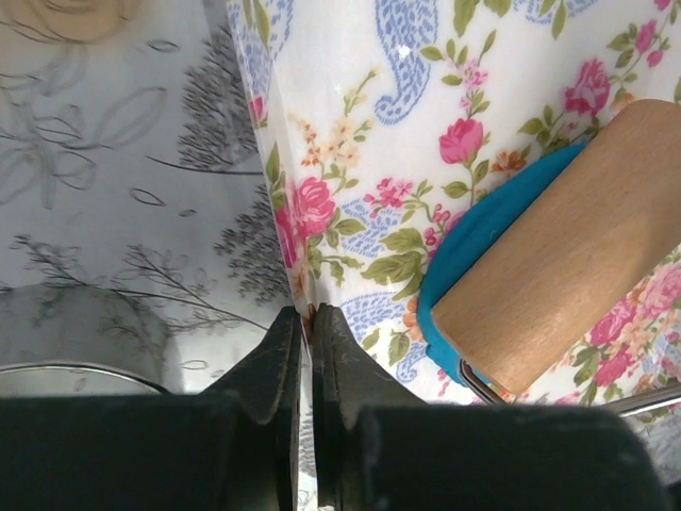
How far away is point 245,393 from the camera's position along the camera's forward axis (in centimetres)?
7.6

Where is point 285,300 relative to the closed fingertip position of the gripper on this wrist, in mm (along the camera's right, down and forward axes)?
(-9, -5, 2)

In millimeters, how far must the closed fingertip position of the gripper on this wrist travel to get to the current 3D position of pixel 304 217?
34

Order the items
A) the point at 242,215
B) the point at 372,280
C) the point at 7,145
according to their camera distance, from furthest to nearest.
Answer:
the point at 372,280 → the point at 242,215 → the point at 7,145

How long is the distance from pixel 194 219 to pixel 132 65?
0.041 meters

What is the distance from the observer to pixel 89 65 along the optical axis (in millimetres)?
100

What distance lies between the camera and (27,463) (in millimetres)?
29

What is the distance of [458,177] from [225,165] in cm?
7.6

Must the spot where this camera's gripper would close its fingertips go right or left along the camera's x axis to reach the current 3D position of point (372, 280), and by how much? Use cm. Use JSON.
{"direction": "right", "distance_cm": 2.0}

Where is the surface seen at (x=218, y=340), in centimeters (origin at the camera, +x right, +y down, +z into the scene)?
(-4.0, 2.8, 14.7)

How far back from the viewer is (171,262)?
5.07 inches

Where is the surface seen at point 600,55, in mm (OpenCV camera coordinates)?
(85, -65, 152)

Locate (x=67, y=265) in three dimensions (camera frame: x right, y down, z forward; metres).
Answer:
(-0.072, 0.003, 0.117)

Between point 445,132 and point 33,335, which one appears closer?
point 33,335

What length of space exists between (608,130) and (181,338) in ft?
0.486

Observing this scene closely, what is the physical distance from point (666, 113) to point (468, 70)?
5.8cm

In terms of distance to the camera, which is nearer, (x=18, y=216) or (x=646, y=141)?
(x=18, y=216)

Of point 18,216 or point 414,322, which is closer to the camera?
point 18,216

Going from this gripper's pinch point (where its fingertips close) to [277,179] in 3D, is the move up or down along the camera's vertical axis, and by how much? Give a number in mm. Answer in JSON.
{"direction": "up", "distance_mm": 41}

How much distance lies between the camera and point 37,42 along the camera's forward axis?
94 mm

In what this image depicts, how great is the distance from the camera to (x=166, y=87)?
0.354 ft

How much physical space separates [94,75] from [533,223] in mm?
130

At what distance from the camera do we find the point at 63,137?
104 millimetres

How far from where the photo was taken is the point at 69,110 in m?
0.102

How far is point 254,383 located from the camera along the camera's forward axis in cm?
8.1

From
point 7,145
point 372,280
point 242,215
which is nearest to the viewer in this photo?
point 7,145

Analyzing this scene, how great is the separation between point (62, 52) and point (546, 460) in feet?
0.377
